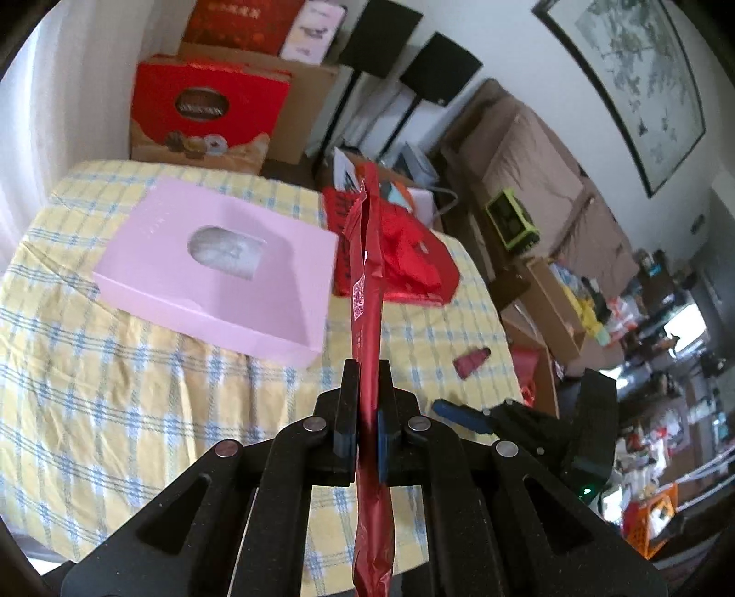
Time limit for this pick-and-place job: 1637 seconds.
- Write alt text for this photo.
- A black gripper holding a thin red package over a cloth-covered table in a cluttered room.
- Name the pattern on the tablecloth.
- Yellow and blue plaid
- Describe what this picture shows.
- A black gripper holds a narrow shiny red package above a table with a checked cloth, where a pink box and some red items lie, with a cluttered room, a sofa and a framed picture beyond.
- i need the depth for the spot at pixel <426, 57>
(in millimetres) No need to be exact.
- Approximately 610 mm.
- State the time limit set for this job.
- 1637 seconds
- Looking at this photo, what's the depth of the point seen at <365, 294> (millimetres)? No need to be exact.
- Approximately 103 mm.
